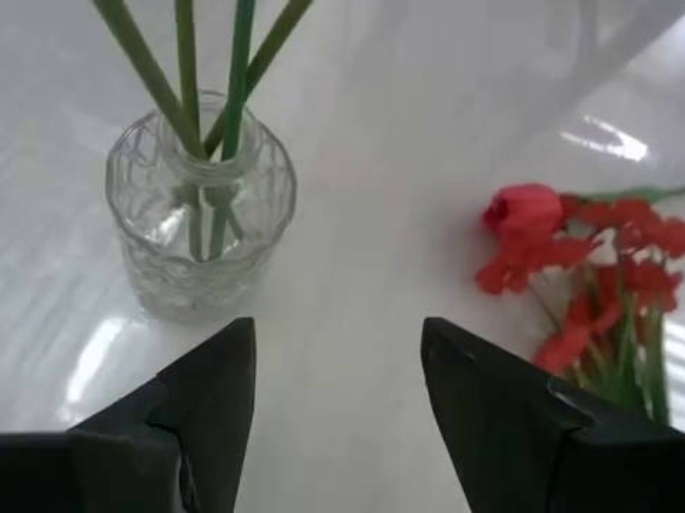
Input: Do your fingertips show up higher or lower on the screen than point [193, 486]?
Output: higher
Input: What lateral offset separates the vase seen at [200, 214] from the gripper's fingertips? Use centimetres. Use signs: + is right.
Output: -3.9
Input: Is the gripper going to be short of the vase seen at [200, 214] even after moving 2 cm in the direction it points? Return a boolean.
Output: true
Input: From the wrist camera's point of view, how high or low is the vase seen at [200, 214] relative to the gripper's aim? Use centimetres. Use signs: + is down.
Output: -2.1
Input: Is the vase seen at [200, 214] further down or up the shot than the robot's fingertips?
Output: up
